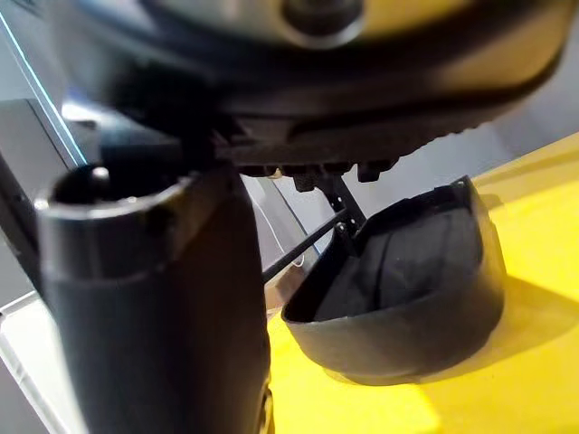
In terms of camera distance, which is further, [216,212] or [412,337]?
[412,337]

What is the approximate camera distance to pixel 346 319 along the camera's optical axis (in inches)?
6.58

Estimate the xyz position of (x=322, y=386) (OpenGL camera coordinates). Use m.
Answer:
(0.022, -0.134, -0.227)

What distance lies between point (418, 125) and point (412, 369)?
15.9 centimetres

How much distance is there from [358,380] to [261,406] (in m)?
0.158

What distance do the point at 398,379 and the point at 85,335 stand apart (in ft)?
0.616

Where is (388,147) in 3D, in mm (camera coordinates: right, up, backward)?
(23, 19, -68)

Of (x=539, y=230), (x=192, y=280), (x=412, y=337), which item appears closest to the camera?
(x=192, y=280)

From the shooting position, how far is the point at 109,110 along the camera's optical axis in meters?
0.053

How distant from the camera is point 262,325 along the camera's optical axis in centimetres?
6.9

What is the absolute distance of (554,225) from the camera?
241mm

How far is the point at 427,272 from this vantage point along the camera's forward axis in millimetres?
236

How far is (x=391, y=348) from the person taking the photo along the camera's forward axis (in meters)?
0.164

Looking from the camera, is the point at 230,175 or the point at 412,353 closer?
the point at 230,175

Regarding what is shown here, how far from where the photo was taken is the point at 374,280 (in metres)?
0.267

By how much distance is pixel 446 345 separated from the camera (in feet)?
0.518

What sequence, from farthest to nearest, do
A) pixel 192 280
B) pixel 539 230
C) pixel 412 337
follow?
pixel 539 230 > pixel 412 337 > pixel 192 280

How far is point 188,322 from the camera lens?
0.148ft

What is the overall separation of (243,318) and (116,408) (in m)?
0.026

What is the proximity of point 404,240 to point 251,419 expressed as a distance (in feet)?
0.909

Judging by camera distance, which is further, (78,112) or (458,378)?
(458,378)

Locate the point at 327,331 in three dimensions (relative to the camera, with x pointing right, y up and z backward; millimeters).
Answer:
(21, -70, -178)
